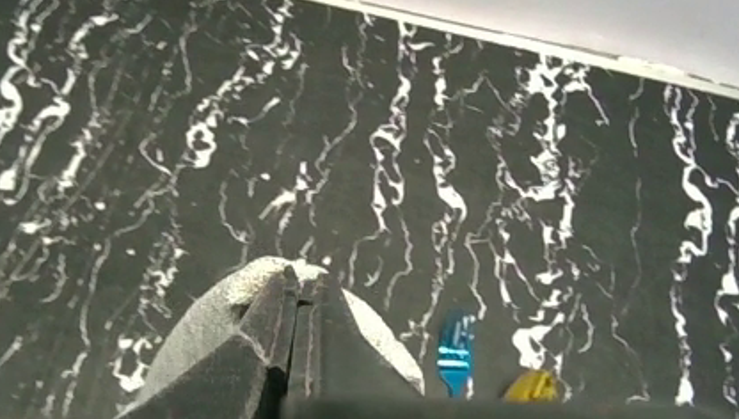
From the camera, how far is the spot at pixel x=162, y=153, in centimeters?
Approx. 64.3 cm.
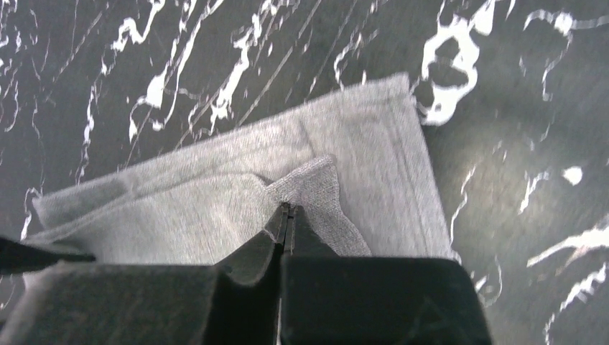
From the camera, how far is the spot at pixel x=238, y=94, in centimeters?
Approx. 16.7 cm.
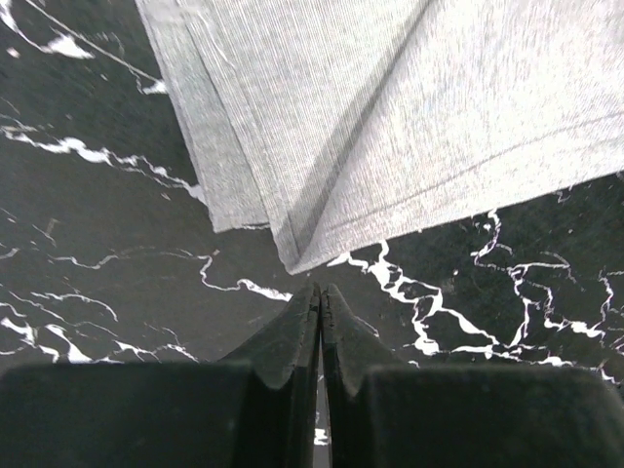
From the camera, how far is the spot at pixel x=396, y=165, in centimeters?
Approx. 17.7 cm.
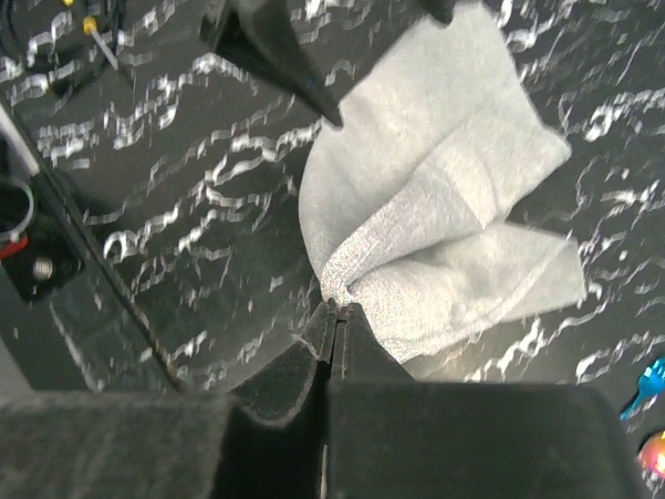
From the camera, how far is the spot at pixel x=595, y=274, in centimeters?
Approx. 47.8 cm.
